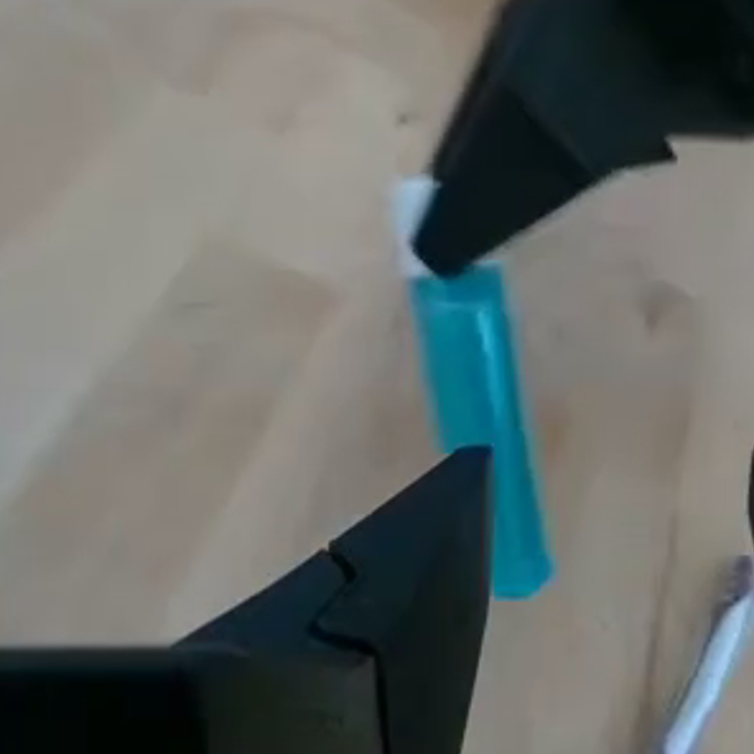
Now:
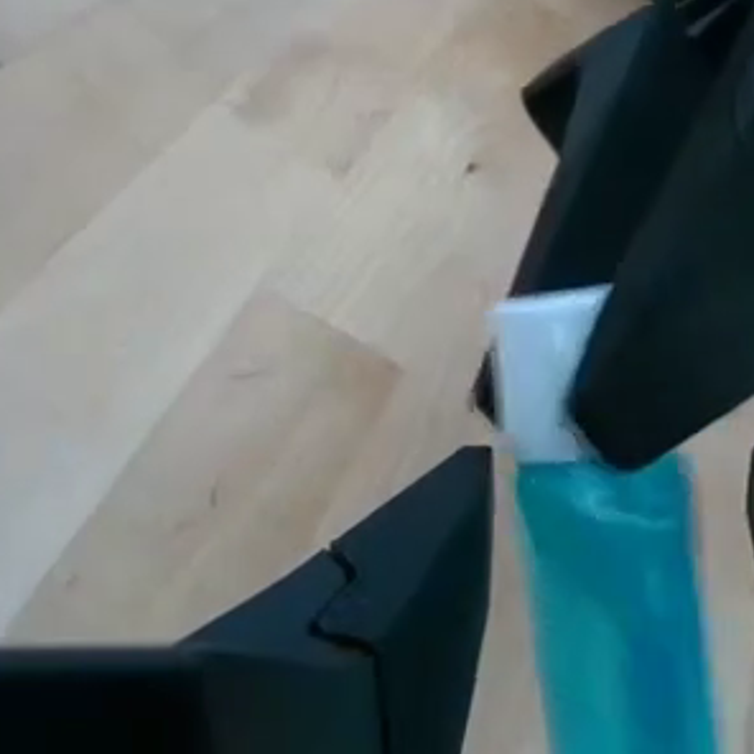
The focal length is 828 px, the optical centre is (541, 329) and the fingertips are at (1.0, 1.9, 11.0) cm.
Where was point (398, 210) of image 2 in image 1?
[335, 160]
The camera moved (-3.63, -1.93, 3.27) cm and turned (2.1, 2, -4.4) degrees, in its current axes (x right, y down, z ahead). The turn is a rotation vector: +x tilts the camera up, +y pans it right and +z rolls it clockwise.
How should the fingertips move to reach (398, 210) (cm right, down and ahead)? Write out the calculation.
In image 1: (335, 160)
Lens distortion: small
With the camera's turn undone = (335, 160) rotated by (-2.1, -2, 4.4) degrees = (318, 174)
Shift in x = 318 − 398 = -80 px
Pixels from centre = 318 − 541 = -223 px
Depth = (focal length × move right − pixels from centre × move ahead) ÷ shift = (828 × (-3.63) − (-223) × 3.27) ÷ (-80) = (-3005.64 − (-729.21)) ÷ (-80) = -2276.43 ÷ (-80) = 28.5 cm
Right of the camera = (x − centre x) × depth ÷ focal length = (398 − 541) × 28.5 ÷ 828 = -4.9 cm
Down from the camera = (y − centre y) × depth ÷ focal length = (210 − 329) × 28.5 ÷ 828 = -4.1 cm
Offset = (right, down, depth) − fingertips = (-4.9, -4.1, 28.5) − (1.0, 1.9, 11.0) = (-5.9, -6.0, 17.5) cm
Between the fingers? no
